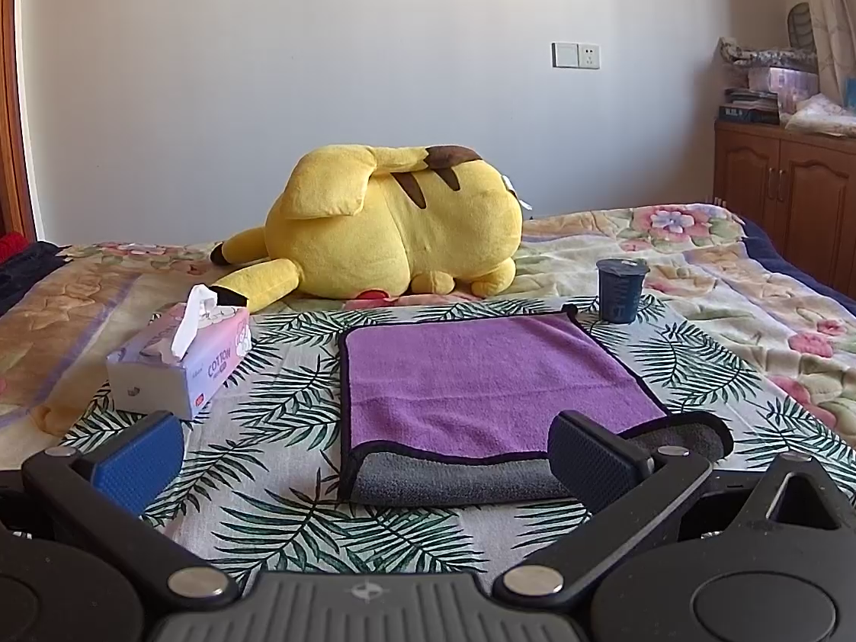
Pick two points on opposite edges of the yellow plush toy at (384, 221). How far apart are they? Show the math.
Real span ~ 42.7 cm
Edges: (245, 231), (521, 213)
Span in the image = sqrt((521 - 245)**2 + (231 - 213)**2) = 277 px
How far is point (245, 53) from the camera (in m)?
1.581
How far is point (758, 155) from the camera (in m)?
1.447
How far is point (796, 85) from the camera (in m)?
1.336
